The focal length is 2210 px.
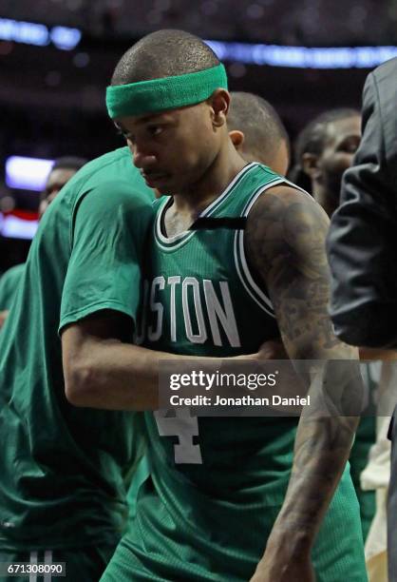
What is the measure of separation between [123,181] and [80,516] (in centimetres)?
98

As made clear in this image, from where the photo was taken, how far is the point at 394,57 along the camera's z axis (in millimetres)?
3555

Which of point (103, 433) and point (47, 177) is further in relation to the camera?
point (47, 177)

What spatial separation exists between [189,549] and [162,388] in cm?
38

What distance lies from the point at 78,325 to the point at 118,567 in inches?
23.0

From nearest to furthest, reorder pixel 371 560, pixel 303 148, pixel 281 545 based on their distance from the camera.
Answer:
pixel 281 545 < pixel 371 560 < pixel 303 148

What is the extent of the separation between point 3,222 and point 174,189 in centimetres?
3109

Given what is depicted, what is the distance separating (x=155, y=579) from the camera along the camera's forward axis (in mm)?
4910

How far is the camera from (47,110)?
35.5m

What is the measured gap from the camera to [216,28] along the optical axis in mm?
35625

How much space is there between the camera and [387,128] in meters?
3.30

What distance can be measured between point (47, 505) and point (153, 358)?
3.65 feet

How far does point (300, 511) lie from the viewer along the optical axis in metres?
4.38

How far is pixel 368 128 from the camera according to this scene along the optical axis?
3.40 meters

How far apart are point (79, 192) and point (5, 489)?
879 millimetres

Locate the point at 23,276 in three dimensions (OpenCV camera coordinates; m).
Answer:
(-0.48, -0.04, 6.04)

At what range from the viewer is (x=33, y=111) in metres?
35.4

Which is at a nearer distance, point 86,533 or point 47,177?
point 86,533

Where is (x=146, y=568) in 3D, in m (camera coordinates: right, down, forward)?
(-0.12, 0.62, 4.98)

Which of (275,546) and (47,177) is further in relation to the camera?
(47,177)

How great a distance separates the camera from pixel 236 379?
474cm

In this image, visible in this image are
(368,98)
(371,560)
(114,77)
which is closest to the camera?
(368,98)

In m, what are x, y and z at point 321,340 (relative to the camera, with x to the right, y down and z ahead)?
(0.25, 0.10, 4.55)
